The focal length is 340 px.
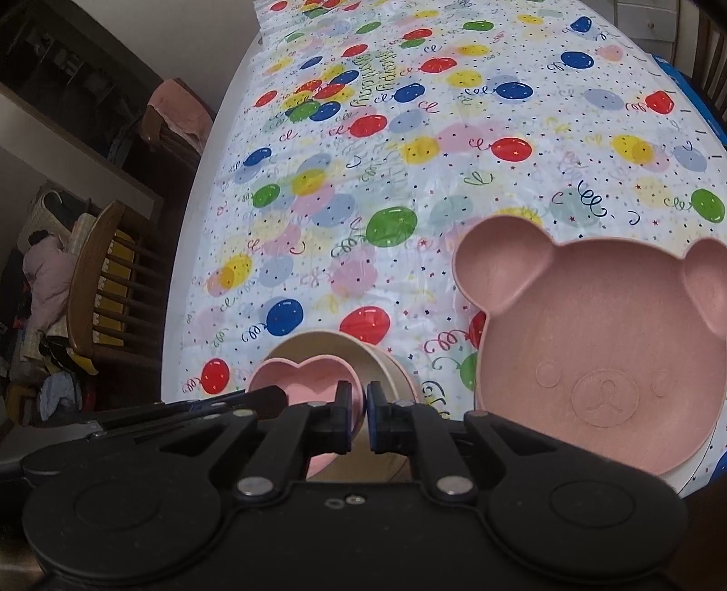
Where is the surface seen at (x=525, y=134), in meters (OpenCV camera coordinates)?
(0.175, -0.181, 0.286)

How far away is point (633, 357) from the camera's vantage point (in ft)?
0.574

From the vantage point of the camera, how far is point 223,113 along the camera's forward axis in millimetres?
570

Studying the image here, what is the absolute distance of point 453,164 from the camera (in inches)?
12.10

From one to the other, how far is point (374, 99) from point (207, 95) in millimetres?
1061

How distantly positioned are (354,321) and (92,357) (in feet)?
2.232

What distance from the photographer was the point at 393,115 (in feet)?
1.204

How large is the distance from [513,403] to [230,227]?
386 mm

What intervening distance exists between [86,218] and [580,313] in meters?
2.049

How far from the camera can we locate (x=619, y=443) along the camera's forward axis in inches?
6.44

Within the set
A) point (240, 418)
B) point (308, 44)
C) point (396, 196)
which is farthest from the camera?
point (308, 44)

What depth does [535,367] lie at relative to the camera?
20.6 centimetres

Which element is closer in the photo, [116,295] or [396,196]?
[396,196]

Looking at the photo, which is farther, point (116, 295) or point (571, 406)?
point (116, 295)

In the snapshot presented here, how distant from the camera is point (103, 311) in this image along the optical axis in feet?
4.368

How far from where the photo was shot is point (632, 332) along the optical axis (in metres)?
0.178

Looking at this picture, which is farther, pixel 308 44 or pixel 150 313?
pixel 150 313

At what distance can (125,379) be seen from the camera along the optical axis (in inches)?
62.31

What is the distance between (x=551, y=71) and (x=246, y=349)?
497 millimetres

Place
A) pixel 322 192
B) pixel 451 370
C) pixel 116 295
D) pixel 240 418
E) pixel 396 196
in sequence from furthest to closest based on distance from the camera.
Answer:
pixel 116 295 > pixel 322 192 > pixel 396 196 > pixel 451 370 > pixel 240 418

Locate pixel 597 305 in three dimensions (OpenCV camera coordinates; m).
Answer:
(0.167, -0.003, 0.193)

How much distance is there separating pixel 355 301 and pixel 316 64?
0.474 metres

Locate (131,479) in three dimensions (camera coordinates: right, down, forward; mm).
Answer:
(-44, 34, 50)
